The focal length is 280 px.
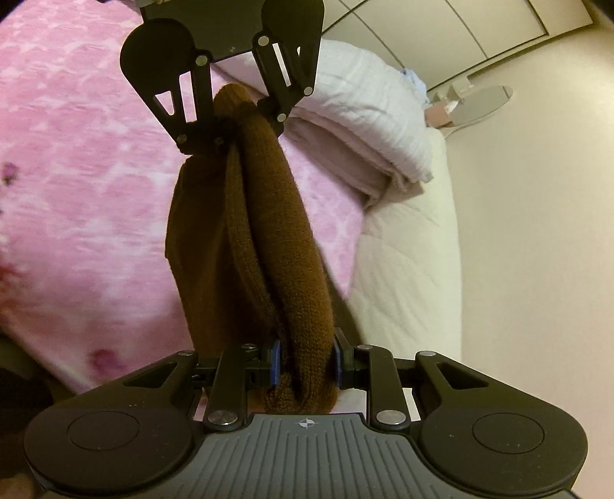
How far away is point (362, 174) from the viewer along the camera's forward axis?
2.847 ft

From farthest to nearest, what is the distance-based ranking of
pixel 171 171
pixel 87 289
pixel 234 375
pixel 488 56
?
pixel 488 56, pixel 171 171, pixel 87 289, pixel 234 375

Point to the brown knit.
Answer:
(268, 230)

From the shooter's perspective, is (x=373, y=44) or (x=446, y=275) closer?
(x=446, y=275)

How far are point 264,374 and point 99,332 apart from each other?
0.396 meters

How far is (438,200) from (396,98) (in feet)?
1.116

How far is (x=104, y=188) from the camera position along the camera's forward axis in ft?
1.435

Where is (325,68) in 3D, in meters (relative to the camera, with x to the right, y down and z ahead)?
(0.063, -0.557, 0.652)

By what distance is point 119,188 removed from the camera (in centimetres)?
45.5

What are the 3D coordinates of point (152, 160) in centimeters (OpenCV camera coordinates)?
(-30.8, -22.7, 50.4)

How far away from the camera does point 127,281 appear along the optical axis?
41.1 centimetres

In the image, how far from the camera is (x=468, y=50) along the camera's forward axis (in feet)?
4.362

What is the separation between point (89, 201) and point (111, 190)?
5.2cm

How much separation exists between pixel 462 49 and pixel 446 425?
233.1 cm

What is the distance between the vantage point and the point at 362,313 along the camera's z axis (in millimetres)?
601

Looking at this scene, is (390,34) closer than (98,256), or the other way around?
(98,256)

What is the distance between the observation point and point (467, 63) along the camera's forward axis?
1402 millimetres

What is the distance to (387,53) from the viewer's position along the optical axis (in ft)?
5.195

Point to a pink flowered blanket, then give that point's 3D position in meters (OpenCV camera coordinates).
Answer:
[76,172], at (-0.436, -0.189, 0.404)
